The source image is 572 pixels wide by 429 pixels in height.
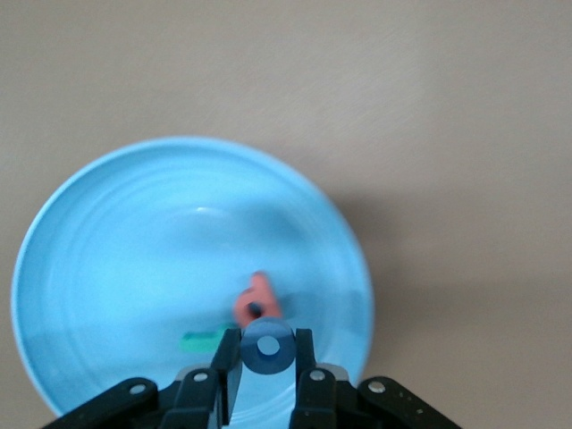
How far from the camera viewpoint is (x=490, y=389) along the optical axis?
22.4 centimetres

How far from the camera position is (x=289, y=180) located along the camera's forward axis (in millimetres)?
184

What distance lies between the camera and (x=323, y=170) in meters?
0.206

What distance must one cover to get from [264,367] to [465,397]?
15.8 centimetres

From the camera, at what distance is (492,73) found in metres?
0.197

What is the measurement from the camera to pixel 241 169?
19.0 centimetres

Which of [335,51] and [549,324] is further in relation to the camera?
[549,324]

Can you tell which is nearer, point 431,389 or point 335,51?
point 335,51

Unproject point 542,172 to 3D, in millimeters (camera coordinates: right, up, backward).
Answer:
(151, 27, -204)

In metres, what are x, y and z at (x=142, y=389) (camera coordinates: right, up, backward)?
(-0.046, -0.054, -0.109)

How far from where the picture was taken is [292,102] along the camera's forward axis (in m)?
0.200

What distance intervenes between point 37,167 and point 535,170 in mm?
299

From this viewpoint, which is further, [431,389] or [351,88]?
[431,389]

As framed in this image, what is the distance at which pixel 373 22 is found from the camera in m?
0.194

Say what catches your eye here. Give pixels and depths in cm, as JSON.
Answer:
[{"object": "blue plate", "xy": [108, 232], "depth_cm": 20.4}]

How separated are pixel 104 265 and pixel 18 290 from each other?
0.044m

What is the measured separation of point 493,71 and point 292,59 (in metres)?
0.115

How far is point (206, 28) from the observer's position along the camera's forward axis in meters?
0.195
